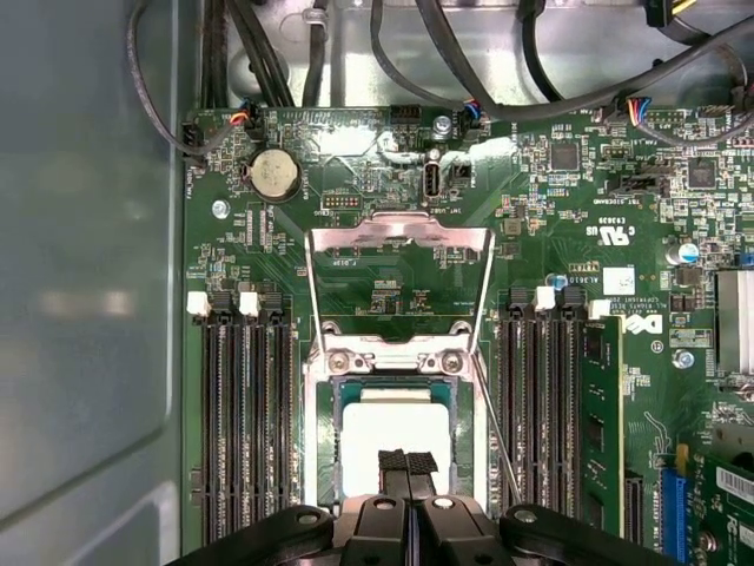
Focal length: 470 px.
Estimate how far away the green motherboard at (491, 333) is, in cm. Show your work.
Actual size ≈ 22.6 cm
Endpoints: (185, 327), (732, 338)
Size in pixels = √((732 − 185)² + (338 − 327)²) = 547 px
Depth = focal length × actual size / size in pixels = 470 × 22.6 / 547 = 19.4 cm
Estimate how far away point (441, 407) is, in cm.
18.7
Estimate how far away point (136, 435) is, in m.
0.166
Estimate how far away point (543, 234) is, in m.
0.197
